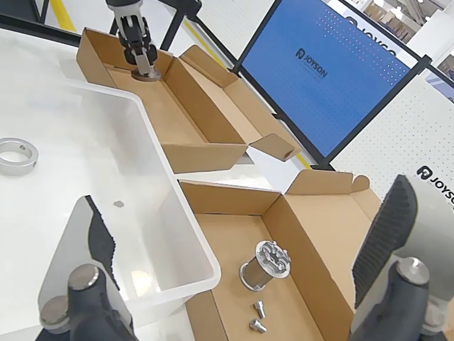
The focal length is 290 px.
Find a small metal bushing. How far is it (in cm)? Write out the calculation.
Position in the image: (271, 263)
Edges: (250, 289), (281, 248)
Size in pixels = √((281 − 250)² + (289 − 248)²) = 51 px
Actual size ≈ 6.7 cm
Depth = focal length × actual size / size in pixels = 290 × 6.7 / 51 = 38.1 cm
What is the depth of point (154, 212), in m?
0.341
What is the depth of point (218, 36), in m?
3.779
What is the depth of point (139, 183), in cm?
37.5
